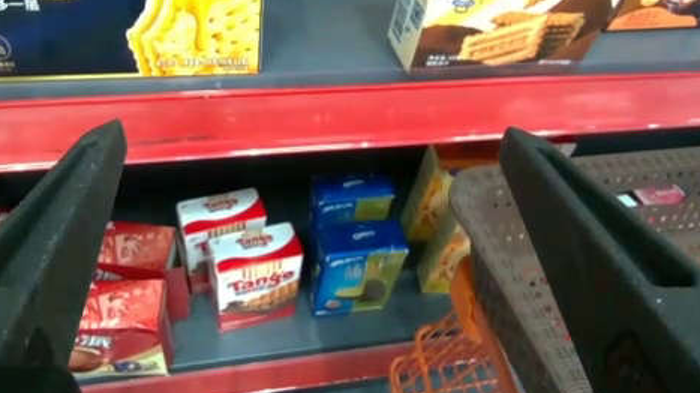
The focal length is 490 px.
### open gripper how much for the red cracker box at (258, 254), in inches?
About 4.0in.

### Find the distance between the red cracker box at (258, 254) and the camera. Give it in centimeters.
Looks like 56.1cm.

